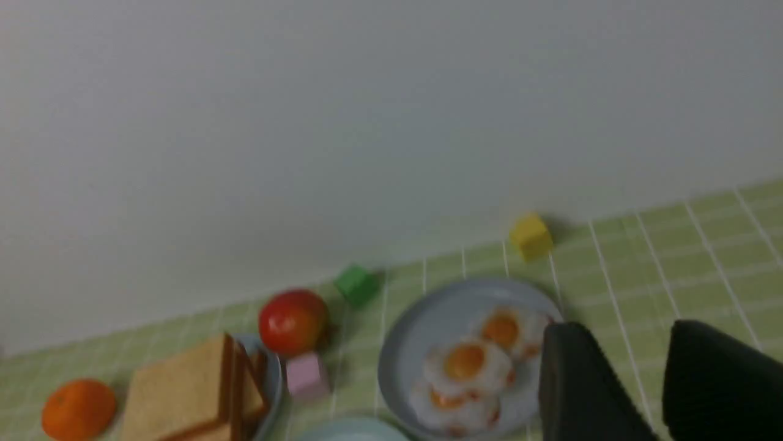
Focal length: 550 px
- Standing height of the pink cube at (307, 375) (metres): 0.029
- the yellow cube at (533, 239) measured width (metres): 0.031
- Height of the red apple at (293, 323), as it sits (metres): 0.062
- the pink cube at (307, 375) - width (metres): 0.035
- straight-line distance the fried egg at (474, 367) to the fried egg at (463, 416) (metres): 0.042
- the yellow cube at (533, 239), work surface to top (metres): 0.023
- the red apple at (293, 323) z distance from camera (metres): 0.503
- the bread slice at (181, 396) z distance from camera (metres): 0.490
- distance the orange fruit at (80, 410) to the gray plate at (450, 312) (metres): 0.377
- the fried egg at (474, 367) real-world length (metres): 0.076
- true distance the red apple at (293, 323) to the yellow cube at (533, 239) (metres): 0.230
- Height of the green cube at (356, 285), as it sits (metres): 0.023
